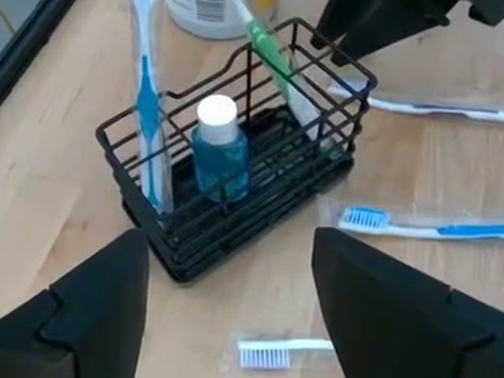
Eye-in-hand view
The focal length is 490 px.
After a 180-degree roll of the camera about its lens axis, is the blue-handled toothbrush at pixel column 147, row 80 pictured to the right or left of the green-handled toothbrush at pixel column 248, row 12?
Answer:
Right.
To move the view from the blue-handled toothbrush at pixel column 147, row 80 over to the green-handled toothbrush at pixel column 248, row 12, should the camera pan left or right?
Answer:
Right.
